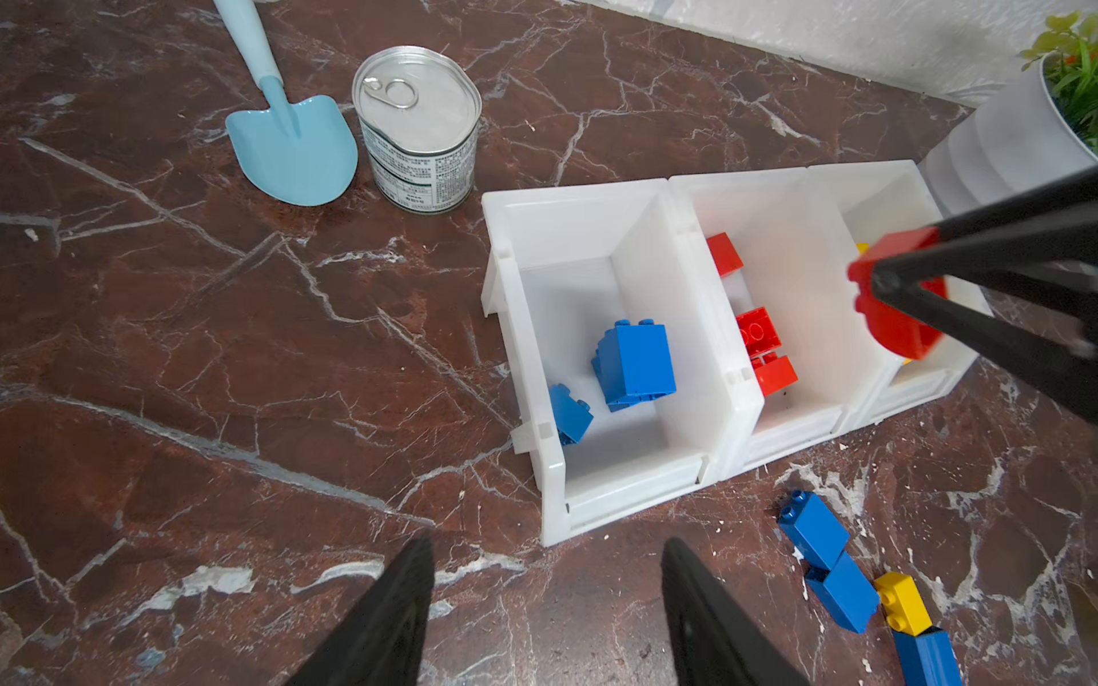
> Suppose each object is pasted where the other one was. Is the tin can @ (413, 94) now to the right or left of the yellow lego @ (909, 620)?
right
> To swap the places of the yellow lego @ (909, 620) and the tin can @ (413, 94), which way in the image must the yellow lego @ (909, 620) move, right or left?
left
